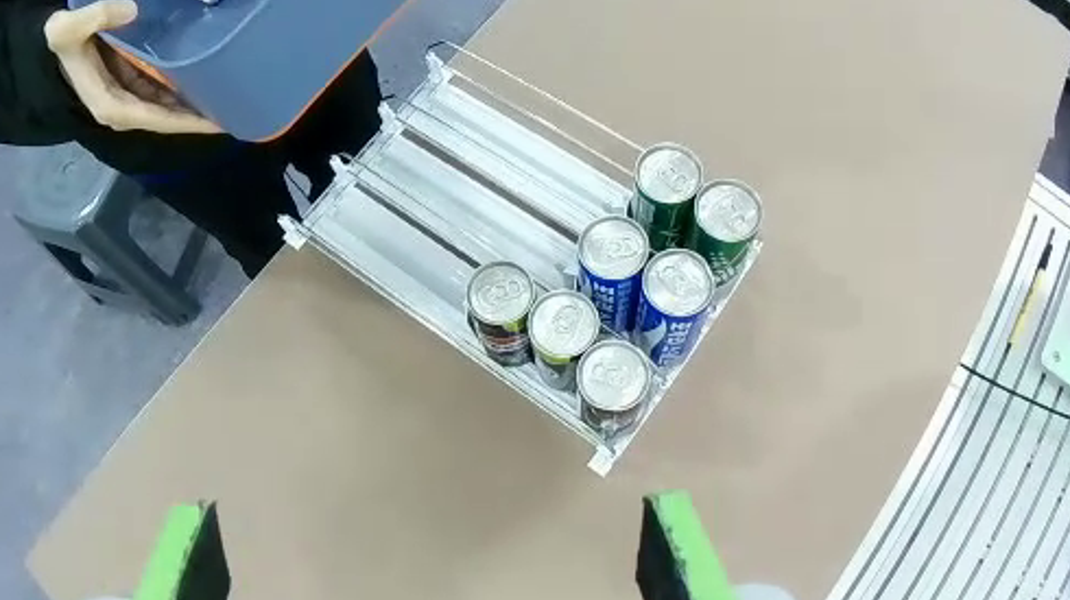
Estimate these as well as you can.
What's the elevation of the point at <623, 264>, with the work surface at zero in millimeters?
143

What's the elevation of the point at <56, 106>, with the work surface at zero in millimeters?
272

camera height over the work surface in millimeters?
663

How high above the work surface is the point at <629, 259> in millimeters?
143

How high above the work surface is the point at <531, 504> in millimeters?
0

